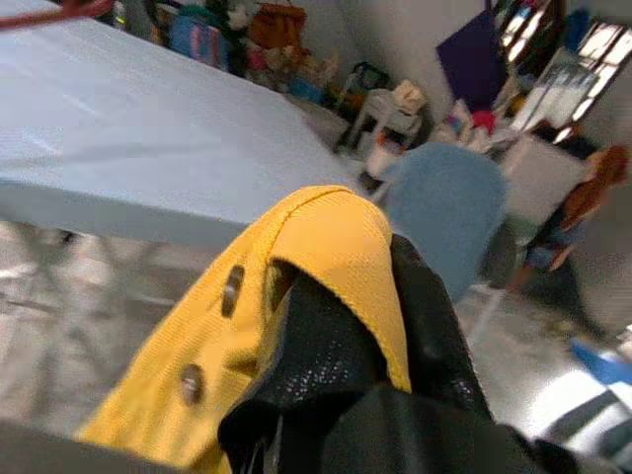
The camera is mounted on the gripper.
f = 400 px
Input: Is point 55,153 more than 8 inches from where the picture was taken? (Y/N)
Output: Y
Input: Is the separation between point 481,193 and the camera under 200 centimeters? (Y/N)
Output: Y
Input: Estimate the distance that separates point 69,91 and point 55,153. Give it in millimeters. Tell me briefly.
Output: A string stretched from point 69,91 to point 55,153 would measure 178 millimeters.
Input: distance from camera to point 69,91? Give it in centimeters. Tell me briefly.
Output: The estimated depth of point 69,91 from the camera is 49.6 centimeters.
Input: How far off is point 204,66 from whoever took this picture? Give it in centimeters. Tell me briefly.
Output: The z-distance from the camera to point 204,66 is 87.4 centimeters.
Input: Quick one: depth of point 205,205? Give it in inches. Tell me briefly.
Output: From the lens, point 205,205 is about 15.1 inches away.
